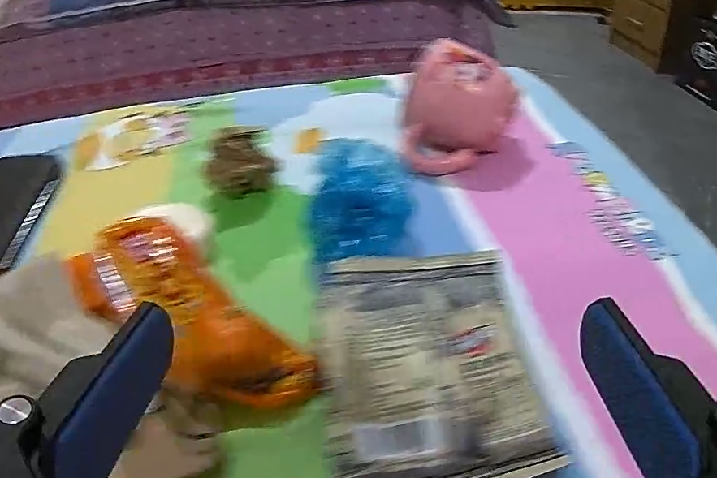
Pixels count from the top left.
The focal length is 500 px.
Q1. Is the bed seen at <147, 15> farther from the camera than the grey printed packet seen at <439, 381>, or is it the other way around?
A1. bed

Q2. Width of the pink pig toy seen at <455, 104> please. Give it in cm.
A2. 8.0

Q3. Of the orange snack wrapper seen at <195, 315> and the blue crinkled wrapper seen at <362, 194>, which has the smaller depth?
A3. orange snack wrapper

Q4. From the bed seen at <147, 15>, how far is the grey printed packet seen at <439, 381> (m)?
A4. 1.027

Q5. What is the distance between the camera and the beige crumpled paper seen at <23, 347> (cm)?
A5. 16.8

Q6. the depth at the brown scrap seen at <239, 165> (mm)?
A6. 320

